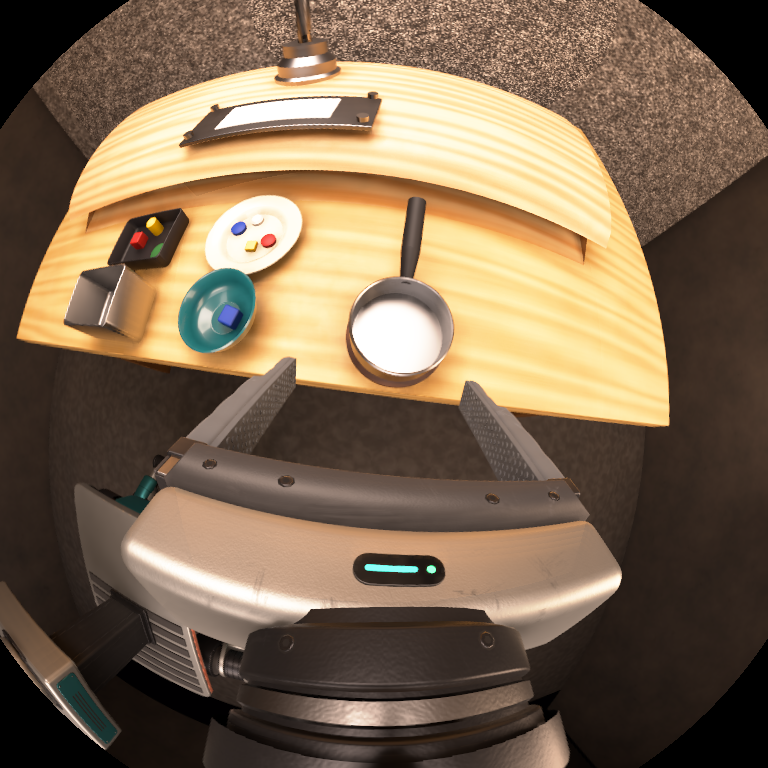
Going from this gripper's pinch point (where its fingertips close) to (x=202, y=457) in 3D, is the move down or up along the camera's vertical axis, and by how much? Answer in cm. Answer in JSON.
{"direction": "down", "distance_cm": 2.2}

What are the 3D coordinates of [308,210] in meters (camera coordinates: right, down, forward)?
(-0.113, -0.259, 0.348)

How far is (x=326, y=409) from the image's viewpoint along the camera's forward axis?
103.8 cm

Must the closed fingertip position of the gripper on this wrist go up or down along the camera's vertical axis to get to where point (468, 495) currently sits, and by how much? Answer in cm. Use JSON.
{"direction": "down", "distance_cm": 3.2}

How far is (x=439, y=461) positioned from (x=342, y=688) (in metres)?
1.082

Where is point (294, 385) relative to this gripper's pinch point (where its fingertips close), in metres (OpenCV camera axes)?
(-0.065, 0.001, -0.005)

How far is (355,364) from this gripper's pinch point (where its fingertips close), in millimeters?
112

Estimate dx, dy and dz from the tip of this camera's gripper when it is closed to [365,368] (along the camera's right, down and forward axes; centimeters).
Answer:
(-1.7, -1.7, 9.5)

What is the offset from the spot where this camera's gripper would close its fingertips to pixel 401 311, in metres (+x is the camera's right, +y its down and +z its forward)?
(0.023, -0.084, 0.108)

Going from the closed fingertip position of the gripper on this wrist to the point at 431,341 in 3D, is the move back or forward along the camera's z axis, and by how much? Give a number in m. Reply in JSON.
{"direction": "forward", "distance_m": 0.106}

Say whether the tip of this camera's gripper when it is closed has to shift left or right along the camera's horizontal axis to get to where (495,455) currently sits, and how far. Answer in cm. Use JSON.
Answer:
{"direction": "right", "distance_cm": 6.4}

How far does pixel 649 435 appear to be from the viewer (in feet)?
3.701

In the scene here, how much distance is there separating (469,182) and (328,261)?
0.732 feet

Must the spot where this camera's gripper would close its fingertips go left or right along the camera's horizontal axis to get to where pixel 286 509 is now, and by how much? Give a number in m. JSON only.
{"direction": "left", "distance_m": 0.021}

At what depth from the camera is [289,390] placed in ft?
0.624

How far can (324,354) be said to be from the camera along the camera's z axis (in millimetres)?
320

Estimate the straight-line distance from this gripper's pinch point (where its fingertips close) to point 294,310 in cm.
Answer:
18.3

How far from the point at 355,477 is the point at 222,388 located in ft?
3.751

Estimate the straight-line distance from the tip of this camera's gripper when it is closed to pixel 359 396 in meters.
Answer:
0.854

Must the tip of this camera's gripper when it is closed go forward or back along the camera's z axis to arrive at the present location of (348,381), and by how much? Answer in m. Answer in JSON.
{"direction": "forward", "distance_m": 0.109}
